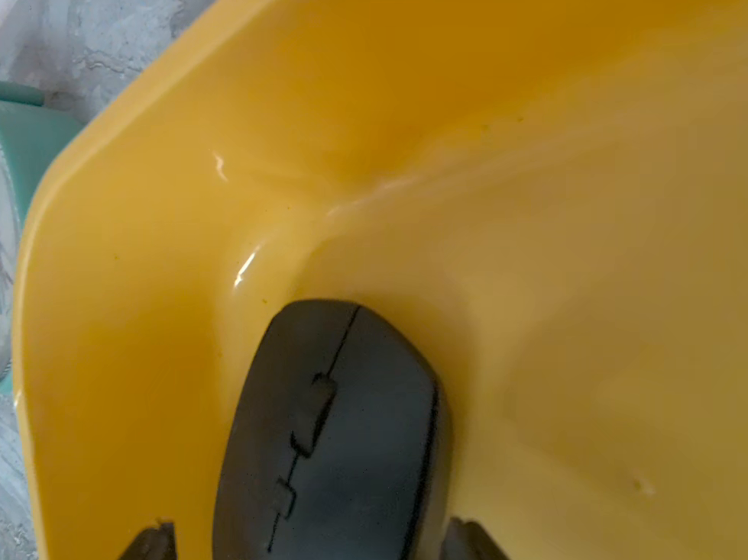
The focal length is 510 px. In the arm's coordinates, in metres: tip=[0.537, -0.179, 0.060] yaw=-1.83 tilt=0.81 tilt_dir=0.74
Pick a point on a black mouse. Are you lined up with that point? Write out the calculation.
Black mouse: pixel (325, 496)
Spot straight below the gripper: (352, 510)
Offset right in the picture ≈ -0.008 m
Offset up in the picture ≈ 0.001 m
Picture right, in the arm's axes = (cos(yaw), sin(yaw)) = (cos(-1.83), sin(-1.83)) = (-0.256, -0.967)
Picture up, in the arm's axes = (-sin(yaw), cos(yaw)) = (0.967, -0.256)
Move = offset right × picture right + offset up × picture up = -0.008 × (-0.256, -0.967) + 0.001 × (0.967, -0.256) = (0.003, 0.007) m
Goal = tip + move = (0.537, -0.179) + (0.003, 0.007) = (0.540, -0.172) m
Distance to move = √(0.003² + 0.007²) = 0.008 m
Lined up (within 0.02 m)? 0.008 < 0.02, so yes
